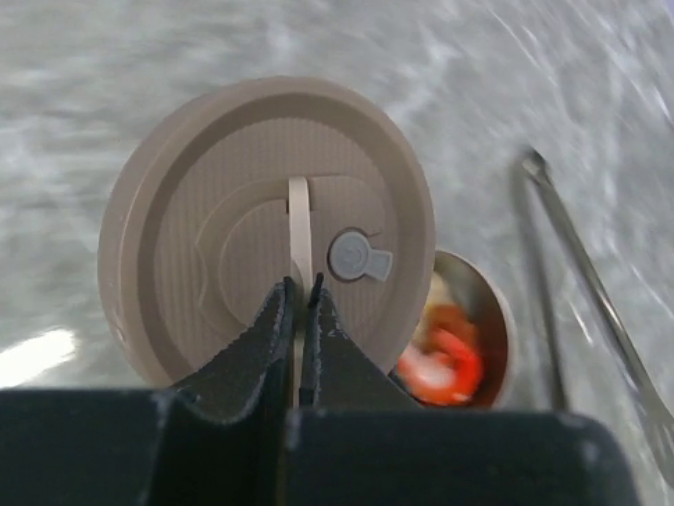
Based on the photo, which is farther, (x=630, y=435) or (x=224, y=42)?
(x=630, y=435)

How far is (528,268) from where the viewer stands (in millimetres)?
398

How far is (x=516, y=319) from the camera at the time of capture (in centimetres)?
38.9

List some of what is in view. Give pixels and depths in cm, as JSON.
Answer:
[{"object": "beige round lid", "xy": [221, 246], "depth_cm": 16.6}, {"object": "tin", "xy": [487, 321], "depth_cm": 32.8}]

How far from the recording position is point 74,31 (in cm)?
31.4

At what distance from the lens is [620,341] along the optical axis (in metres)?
0.41

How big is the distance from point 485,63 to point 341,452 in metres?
0.43

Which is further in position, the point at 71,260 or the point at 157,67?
the point at 157,67

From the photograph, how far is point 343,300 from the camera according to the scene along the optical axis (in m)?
0.18

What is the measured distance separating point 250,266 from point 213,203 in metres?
0.02

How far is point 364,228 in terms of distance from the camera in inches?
7.14

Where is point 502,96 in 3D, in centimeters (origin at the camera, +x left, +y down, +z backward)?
(-12.6, -11.9, -41.2)

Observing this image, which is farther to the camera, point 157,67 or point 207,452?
point 157,67

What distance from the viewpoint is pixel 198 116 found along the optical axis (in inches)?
5.98

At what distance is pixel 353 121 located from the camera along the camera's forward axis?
0.17 metres

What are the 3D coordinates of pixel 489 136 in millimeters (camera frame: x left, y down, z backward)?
(-114, -87, -404)

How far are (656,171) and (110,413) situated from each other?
0.51m

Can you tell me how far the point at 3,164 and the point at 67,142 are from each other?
3.5 centimetres
